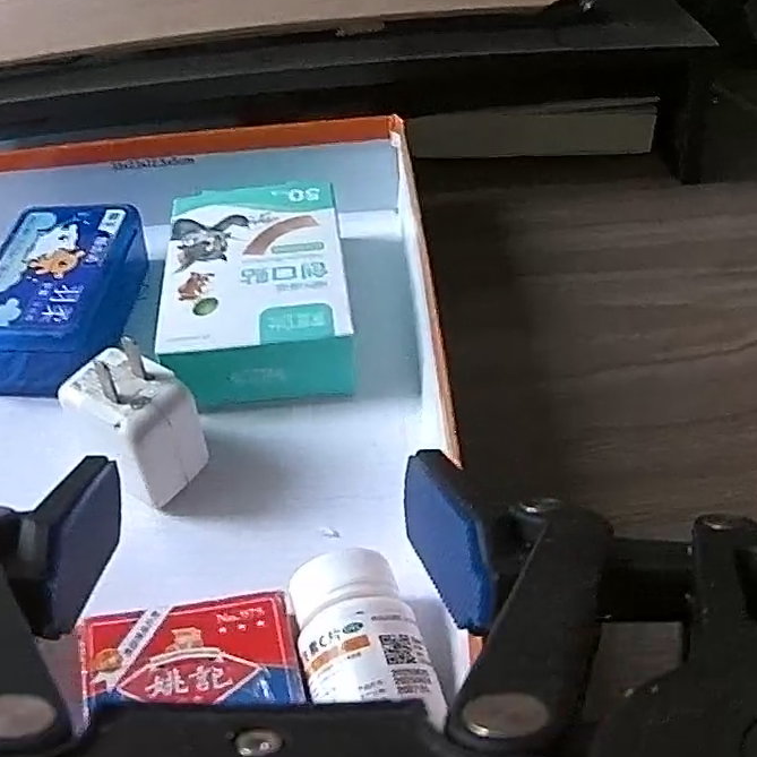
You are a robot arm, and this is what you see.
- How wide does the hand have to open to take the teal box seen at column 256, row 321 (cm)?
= 6.9
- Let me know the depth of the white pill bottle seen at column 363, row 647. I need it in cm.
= 19.4
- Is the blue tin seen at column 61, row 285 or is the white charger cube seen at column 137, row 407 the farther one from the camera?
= blue tin
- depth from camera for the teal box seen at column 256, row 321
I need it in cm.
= 29.8
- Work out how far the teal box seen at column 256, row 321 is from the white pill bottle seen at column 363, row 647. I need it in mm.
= 131
